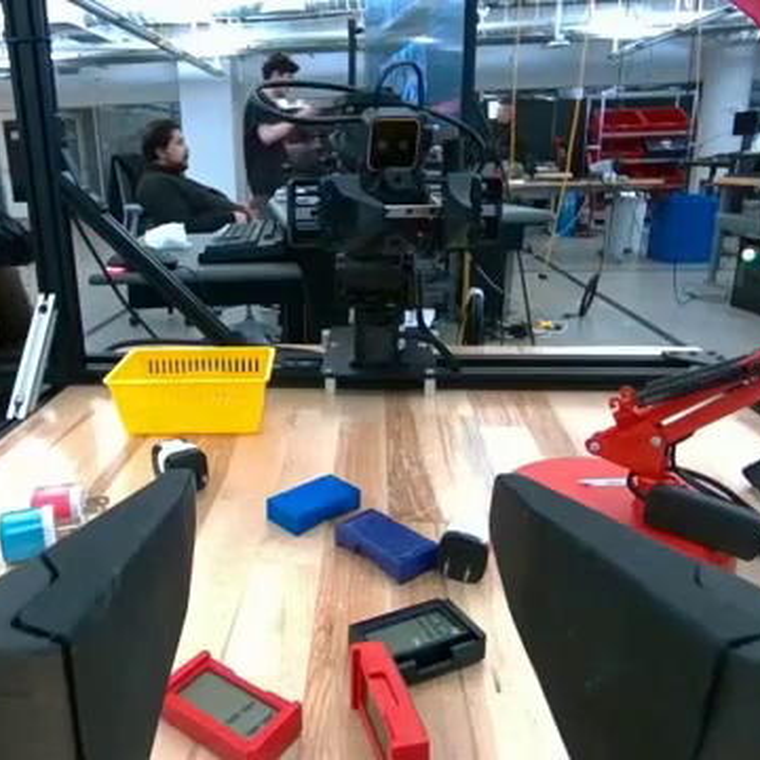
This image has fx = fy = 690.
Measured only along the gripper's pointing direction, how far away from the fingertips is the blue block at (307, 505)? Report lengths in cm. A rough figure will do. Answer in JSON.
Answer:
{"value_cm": 33}
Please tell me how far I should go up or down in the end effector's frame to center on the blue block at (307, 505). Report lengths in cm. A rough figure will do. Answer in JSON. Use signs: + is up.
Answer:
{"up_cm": -19}
